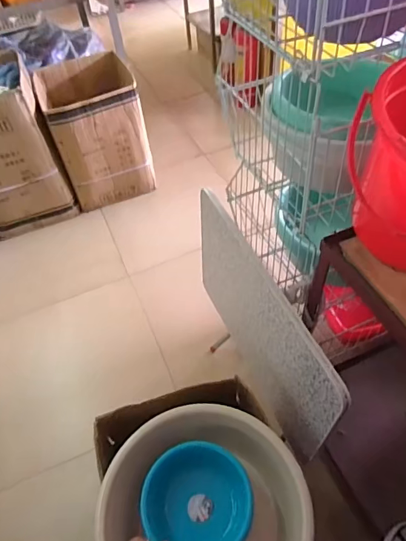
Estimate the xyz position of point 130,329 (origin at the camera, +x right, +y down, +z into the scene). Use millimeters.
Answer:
(-273, 223, 1541)

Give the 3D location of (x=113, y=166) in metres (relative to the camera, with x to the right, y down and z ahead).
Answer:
(-0.384, -0.449, 1.751)

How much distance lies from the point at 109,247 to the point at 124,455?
1116 mm

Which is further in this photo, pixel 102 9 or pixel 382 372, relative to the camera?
pixel 102 9

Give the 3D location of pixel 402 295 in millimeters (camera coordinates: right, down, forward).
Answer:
(305, 38, 623)

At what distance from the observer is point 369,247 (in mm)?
670

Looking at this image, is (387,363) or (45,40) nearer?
(387,363)

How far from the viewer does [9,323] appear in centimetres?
155.0

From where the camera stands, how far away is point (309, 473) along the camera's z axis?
1097mm

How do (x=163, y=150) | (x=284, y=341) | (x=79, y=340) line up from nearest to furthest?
1. (x=284, y=341)
2. (x=79, y=340)
3. (x=163, y=150)

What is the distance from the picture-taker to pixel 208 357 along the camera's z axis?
4.555ft

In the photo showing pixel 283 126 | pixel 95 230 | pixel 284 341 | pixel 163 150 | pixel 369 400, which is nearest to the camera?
pixel 283 126

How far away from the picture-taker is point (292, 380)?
32.67 inches

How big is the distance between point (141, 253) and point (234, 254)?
2.819ft

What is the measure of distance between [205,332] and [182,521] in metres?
0.74

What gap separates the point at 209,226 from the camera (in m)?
1.03

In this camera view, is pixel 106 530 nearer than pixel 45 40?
Yes

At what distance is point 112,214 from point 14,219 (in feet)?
1.38

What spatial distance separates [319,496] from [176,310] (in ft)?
2.50

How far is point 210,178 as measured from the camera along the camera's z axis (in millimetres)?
1928

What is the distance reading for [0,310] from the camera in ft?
5.18

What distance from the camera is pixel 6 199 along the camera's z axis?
5.550ft

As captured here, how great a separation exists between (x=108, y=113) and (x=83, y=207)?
1.518 feet
